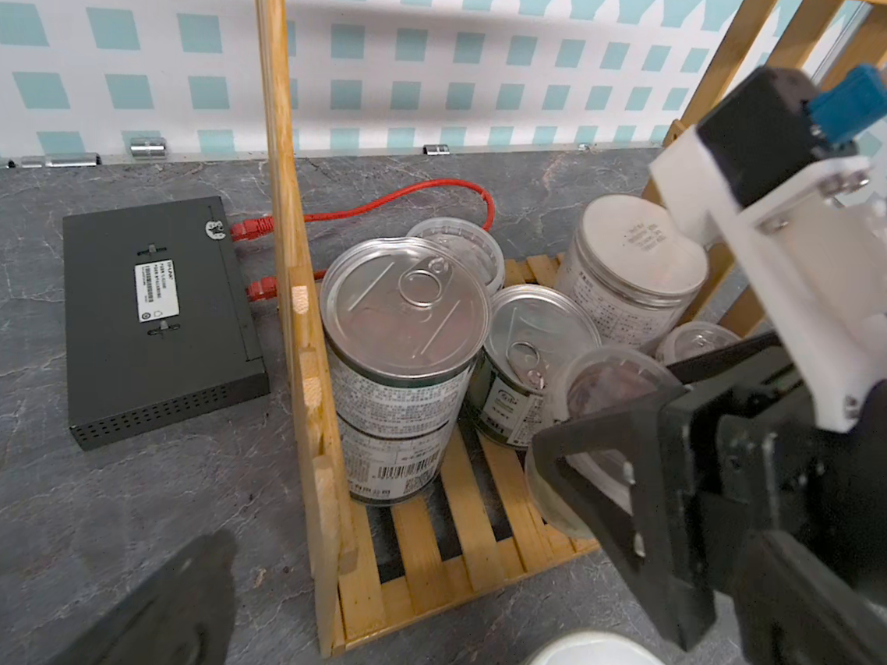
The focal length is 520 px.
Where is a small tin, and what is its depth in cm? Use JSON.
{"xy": [542, 330], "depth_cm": 31.5}
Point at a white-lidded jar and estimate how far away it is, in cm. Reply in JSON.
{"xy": [630, 268], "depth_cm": 30.6}
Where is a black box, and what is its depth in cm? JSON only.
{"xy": [163, 342], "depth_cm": 31.3}
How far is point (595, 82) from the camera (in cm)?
61.5
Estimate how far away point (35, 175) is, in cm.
40.5
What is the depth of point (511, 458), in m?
0.325
